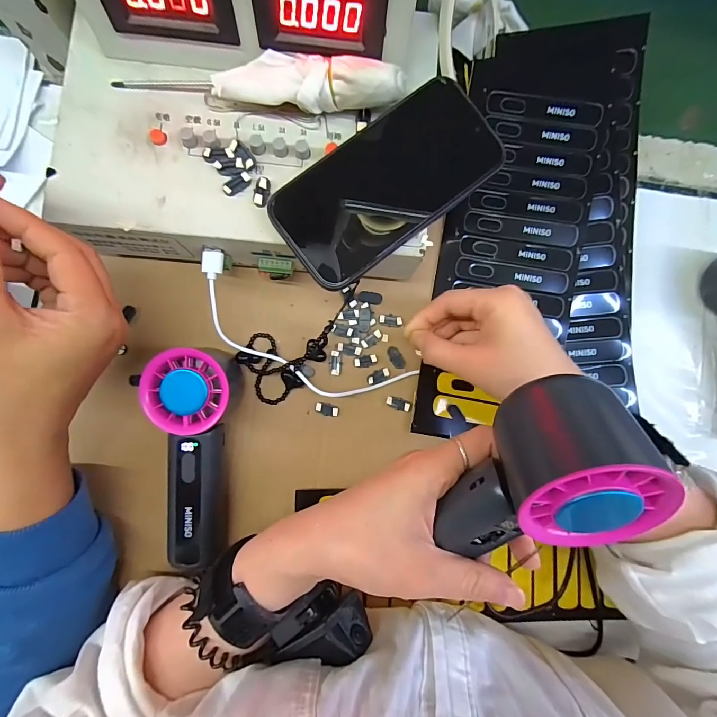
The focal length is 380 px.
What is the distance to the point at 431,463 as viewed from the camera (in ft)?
0.62

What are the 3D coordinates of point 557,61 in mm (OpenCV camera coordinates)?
(169, -253, 321)

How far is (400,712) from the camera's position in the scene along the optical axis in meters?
0.18

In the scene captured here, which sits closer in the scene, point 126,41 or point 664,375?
point 126,41

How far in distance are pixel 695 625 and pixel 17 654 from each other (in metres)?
0.39

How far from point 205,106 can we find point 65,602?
1.089 feet

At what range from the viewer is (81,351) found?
0.20 m

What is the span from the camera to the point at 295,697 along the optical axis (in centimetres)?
18.3

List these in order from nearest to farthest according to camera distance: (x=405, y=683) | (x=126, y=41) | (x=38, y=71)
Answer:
(x=405, y=683), (x=126, y=41), (x=38, y=71)

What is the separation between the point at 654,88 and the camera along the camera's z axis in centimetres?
48.9

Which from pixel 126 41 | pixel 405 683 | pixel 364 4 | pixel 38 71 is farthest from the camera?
pixel 38 71

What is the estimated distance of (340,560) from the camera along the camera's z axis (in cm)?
18.1

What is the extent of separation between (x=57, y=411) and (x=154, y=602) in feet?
0.45

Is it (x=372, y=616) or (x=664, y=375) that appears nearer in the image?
(x=372, y=616)

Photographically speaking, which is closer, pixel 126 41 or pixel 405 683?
pixel 405 683

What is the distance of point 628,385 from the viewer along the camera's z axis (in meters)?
0.31

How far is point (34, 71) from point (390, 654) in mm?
506

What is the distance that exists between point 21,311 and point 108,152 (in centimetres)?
12.1

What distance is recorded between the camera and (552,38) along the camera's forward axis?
12.58 inches

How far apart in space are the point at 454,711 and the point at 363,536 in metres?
0.11

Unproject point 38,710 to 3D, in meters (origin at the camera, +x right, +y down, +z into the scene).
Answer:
(-0.180, 0.199, 0.213)

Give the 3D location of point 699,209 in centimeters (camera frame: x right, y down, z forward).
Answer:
(30.4, -13.3, 33.7)

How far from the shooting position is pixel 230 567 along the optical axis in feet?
0.70
